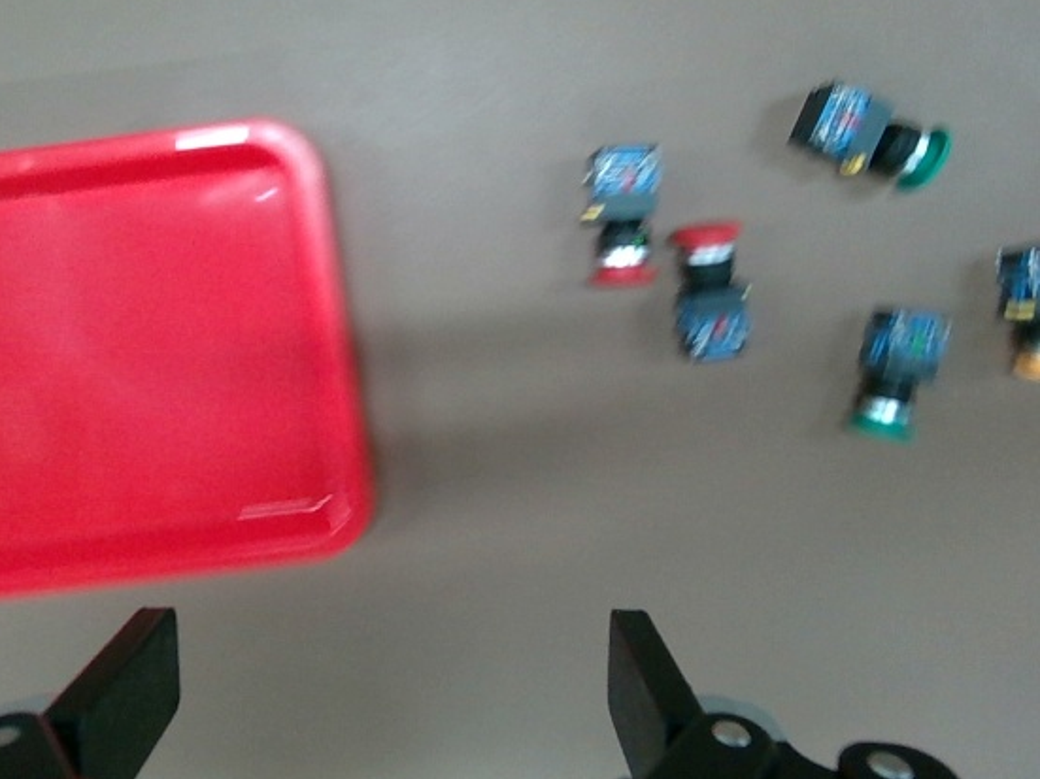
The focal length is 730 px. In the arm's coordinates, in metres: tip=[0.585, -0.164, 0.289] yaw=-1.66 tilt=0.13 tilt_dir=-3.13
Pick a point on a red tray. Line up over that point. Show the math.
Red tray: pixel (93, 383)
Going straight down, the gripper lands at: (418, 341)
Offset right in the image ≈ -0.209 m
Offset up in the image ≈ -0.024 m
Image right, in the arm's axes = (cos(yaw), sin(yaw)) = (cos(-1.66), sin(-1.66)) = (-0.089, -0.996)
Image up, in the arm's axes = (-sin(yaw), cos(yaw)) = (0.996, -0.089)
Move = offset right × image right + offset up × image up = -0.209 × (-0.089, -0.996) + (-0.024) × (0.996, -0.089) = (-0.005, 0.210) m
New position = tip + move = (0.585, -0.164) + (-0.005, 0.210) = (0.580, 0.046) m
Distance to move = √((-0.005)² + 0.210²) = 0.210 m
Lined up before moving (within 0.02 m)? 0.210 ≥ 0.02, so no
